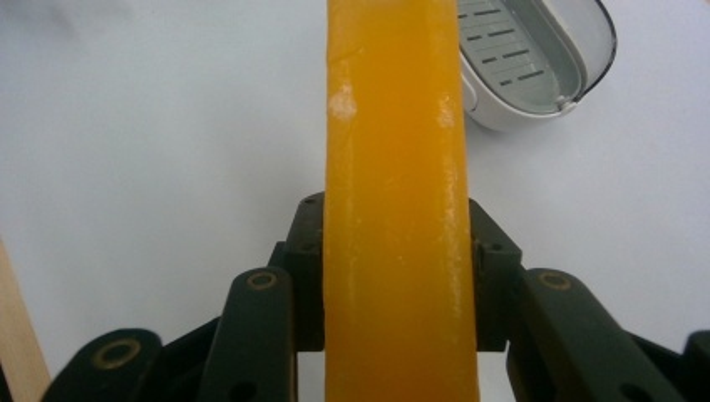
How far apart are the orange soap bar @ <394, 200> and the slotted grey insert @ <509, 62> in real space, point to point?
approximately 18.3 cm
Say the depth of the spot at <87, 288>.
approximately 19.9 cm
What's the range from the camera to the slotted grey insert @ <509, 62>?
approximately 21.6 cm
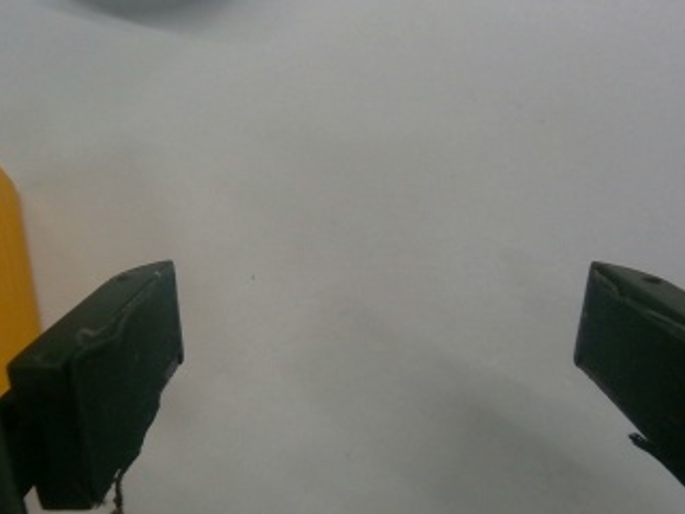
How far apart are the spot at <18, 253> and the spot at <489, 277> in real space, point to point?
approximately 14.7 cm
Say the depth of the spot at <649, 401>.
approximately 7.3 cm
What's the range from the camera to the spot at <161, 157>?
approximately 17.5 cm
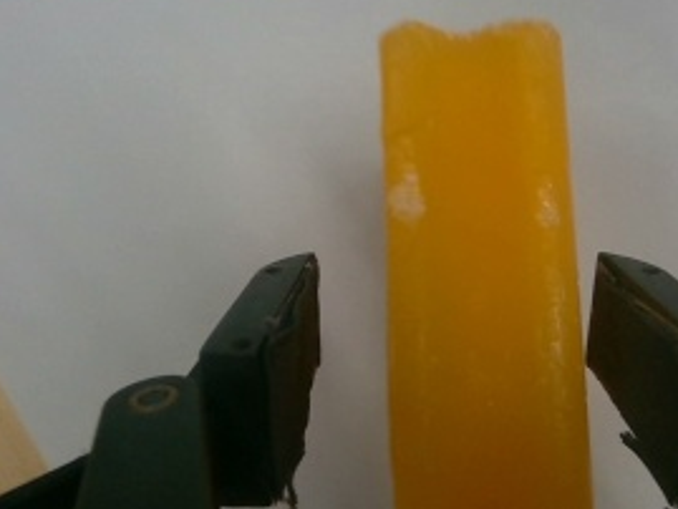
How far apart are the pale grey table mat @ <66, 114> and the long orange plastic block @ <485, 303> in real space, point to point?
approximately 14.3 cm
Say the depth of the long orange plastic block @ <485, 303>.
approximately 7.4 cm
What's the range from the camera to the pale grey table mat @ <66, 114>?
approximately 16.8 cm
